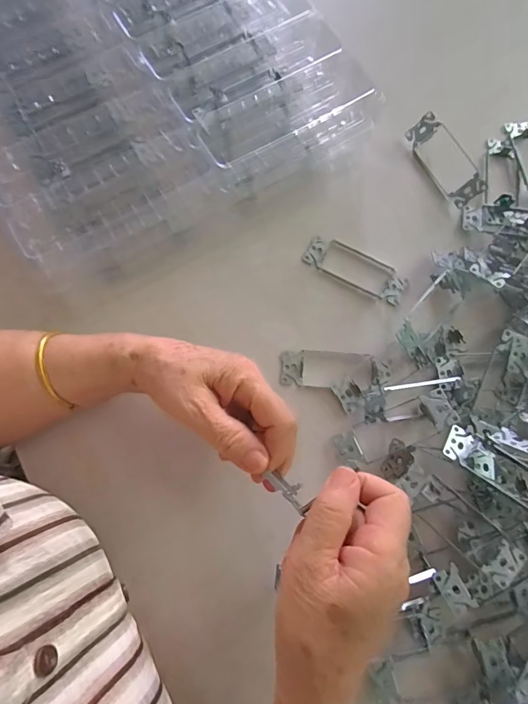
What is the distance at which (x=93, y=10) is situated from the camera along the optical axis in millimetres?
394

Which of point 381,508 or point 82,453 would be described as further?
point 82,453

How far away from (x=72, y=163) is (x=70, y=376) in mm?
193

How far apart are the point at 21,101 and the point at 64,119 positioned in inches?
2.06

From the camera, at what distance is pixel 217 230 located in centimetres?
41.5

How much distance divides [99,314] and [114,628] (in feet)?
0.87

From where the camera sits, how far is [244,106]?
1.292 ft

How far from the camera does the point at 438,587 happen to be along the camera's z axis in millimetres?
323

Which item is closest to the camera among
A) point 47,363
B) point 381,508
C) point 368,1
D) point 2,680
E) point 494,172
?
point 2,680

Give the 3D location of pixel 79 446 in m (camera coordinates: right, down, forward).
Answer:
(-0.169, 0.086, 0.372)

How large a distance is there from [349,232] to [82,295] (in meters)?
0.27

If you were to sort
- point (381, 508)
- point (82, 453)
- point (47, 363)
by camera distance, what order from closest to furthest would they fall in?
point (381, 508) < point (47, 363) < point (82, 453)

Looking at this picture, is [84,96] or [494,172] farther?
[494,172]

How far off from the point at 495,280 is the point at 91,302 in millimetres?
387

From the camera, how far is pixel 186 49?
41.0 centimetres

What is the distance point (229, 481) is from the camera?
36.8 centimetres

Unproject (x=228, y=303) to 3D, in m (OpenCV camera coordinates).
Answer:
(-0.036, -0.049, 0.407)

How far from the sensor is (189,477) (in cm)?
37.1

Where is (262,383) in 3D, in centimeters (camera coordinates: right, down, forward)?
(-0.1, 2.2, 29.1)

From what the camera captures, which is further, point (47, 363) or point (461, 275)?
point (461, 275)

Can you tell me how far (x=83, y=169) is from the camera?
1.192 feet

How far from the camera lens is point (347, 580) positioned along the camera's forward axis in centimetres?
22.8

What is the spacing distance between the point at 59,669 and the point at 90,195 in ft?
1.10
